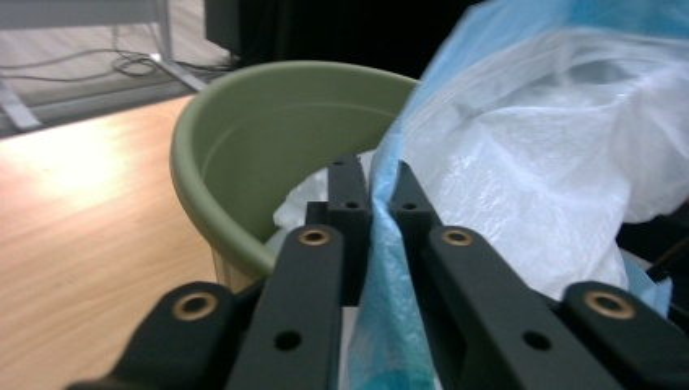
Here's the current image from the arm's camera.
Q1. What's the camera's distance to the surface at (259, 25)? Measure in m. A rough figure will do. Number only.
A1. 1.7

Q2. Tell me if the surface at (177, 49) is beyond 1.4 metres from the camera.
A2. Yes.

Q3. Can you tell me which is farther away, the surface at (145, 52) or the surface at (358, 208)?
A3. surface at (145, 52)

Q4. The surface at (18, 122) further away than the surface at (140, 299)?
A4. Yes.

Q5. what depth is the surface at (31, 205) at
Measure in m. A rough figure will do. Number only.
A5. 0.3

